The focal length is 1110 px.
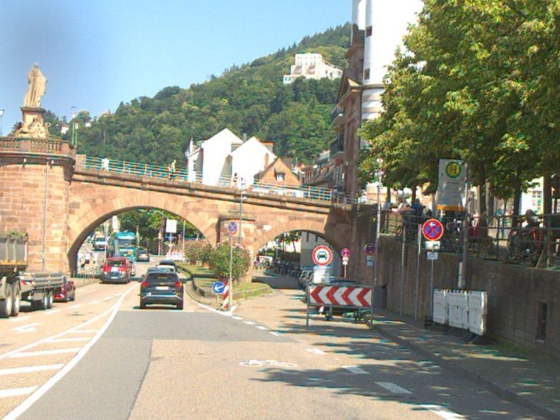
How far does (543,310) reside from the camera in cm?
2144

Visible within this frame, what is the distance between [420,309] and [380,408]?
26.3 meters

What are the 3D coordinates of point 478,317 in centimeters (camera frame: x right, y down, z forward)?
(444, 231, 2506)

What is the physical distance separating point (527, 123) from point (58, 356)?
11086 mm

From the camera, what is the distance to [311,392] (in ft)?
45.6

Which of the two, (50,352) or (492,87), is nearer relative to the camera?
(50,352)

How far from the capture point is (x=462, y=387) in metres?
14.9

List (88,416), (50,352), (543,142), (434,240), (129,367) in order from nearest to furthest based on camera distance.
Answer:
(88,416) → (129,367) → (50,352) → (543,142) → (434,240)

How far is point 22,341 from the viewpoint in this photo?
2159 centimetres

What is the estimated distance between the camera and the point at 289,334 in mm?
26519

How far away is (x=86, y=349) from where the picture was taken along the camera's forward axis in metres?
20.2

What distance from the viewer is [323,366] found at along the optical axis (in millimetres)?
17881

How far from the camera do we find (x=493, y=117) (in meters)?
25.2

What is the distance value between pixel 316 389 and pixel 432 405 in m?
2.11

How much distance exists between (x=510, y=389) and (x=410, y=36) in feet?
68.8

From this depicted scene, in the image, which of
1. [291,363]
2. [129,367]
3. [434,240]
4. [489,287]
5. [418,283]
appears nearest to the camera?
[129,367]

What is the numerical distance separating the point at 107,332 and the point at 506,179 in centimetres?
2628

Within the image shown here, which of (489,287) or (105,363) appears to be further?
(489,287)

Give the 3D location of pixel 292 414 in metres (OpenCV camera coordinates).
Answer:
(0.13, 2.07, 11.72)

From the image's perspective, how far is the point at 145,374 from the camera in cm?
1591

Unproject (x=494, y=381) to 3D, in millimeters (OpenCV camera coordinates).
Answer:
(2960, 2262, 15429)

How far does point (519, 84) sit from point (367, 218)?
135 feet

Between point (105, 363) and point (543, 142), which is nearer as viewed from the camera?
point (105, 363)
